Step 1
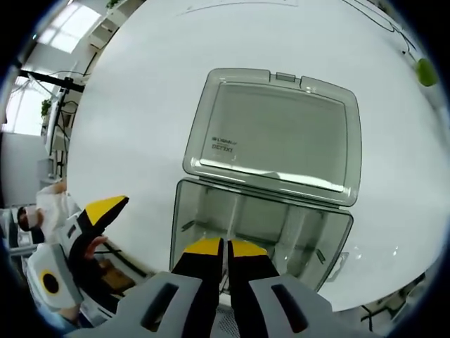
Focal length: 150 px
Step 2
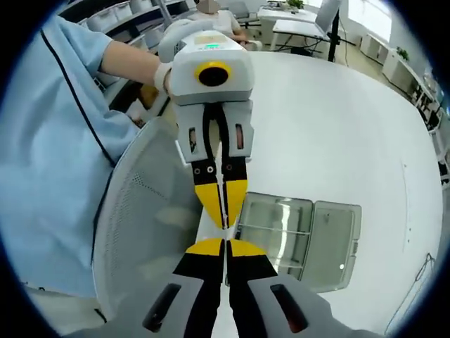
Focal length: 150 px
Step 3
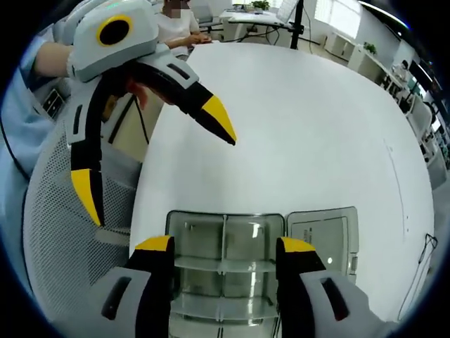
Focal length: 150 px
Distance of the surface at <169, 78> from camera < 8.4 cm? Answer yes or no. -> No
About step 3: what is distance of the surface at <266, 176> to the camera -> 19.5 cm
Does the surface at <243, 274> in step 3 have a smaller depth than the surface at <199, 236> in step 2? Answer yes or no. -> Yes
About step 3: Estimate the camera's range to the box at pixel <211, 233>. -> 16.8 cm
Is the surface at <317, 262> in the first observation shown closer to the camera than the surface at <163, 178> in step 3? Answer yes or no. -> Yes
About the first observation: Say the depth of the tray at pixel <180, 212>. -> 13.4 cm
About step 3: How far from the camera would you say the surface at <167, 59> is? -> 10.5 cm
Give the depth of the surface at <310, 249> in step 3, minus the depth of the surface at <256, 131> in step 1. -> -5.3 cm
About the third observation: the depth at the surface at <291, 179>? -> 19.2 cm
